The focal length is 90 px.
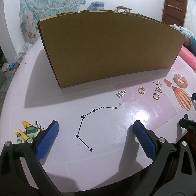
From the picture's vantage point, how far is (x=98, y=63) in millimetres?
130

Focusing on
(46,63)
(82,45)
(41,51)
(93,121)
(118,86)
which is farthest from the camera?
(41,51)

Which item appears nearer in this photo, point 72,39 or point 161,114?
point 72,39

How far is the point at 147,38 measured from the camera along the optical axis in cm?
10.9

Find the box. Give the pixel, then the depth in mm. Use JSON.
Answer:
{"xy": [110, 49], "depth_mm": 116}

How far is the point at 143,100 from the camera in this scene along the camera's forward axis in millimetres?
138

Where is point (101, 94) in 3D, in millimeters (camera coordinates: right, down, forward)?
(5, -5, 144)

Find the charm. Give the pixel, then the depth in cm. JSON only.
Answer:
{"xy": [121, 93], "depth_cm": 14.5}

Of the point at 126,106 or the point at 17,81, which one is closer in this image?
the point at 126,106

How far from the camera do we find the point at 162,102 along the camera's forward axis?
13.6 centimetres

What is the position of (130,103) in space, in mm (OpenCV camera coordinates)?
(49, 8, 136)

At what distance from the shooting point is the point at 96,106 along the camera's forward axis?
0.13 metres

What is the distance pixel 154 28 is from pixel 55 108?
19.7 centimetres

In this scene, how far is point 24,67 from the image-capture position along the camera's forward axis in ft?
0.63

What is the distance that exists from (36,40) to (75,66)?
6.228ft

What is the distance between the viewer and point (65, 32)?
77 mm

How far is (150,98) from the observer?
0.464 feet

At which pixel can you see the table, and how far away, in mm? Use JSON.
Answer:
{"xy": [65, 98], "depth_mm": 139}

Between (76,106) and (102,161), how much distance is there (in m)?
0.08

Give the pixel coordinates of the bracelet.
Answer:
(177, 82)

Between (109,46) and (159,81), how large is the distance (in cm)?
13.2
